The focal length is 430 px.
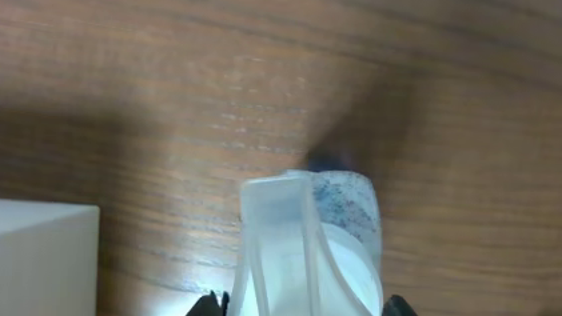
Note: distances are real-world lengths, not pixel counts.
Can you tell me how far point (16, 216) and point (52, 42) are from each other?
10.3 cm

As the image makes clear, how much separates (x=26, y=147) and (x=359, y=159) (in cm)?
19.0

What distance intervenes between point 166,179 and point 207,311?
0.568 feet

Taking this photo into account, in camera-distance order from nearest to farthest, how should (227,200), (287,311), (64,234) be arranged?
1. (287,311)
2. (64,234)
3. (227,200)

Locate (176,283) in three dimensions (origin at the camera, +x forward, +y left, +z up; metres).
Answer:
(0.248, 0.059, -0.072)

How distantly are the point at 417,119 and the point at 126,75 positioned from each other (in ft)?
0.54

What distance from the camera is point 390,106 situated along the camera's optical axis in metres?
0.24

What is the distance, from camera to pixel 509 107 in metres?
0.23

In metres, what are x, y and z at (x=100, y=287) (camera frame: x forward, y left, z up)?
(0.252, 0.103, -0.075)

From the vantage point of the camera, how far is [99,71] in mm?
250

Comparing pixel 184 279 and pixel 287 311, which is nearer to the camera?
pixel 287 311

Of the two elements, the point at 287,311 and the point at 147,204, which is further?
the point at 147,204

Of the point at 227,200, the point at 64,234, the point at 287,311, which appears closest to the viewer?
the point at 287,311

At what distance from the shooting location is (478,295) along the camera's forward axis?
0.771 ft

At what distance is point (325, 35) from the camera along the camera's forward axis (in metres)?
0.24

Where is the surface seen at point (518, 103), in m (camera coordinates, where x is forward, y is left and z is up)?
(0.232, -0.131, 0.030)

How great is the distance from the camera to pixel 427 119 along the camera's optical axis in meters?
0.24

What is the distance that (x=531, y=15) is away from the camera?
9.11 inches

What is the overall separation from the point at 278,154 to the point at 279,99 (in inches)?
1.20

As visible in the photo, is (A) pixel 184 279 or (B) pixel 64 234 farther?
(A) pixel 184 279

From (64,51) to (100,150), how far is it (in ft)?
0.19

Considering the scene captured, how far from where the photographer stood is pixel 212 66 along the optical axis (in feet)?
0.81

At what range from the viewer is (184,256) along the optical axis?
0.25 metres
